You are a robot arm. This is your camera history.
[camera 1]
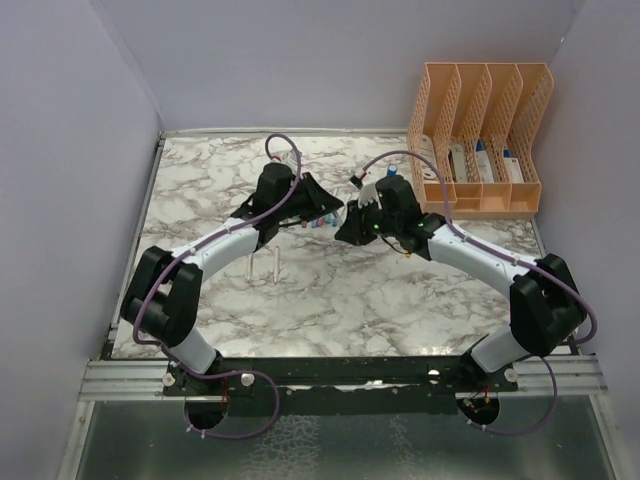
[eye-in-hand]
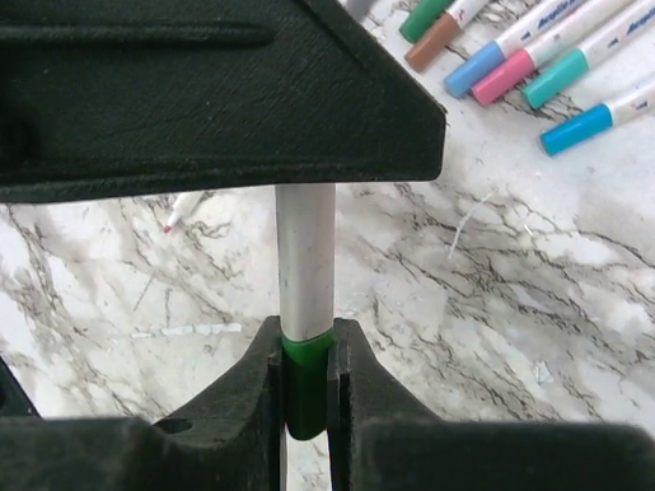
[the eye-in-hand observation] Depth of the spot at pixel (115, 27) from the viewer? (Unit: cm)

7.6 cm

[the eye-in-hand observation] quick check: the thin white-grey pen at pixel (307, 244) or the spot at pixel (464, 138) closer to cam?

The thin white-grey pen at pixel (307, 244)

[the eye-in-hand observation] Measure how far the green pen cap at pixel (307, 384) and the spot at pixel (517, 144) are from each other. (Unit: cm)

18.6 cm

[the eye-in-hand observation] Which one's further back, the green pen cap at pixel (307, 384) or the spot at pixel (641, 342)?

The spot at pixel (641, 342)

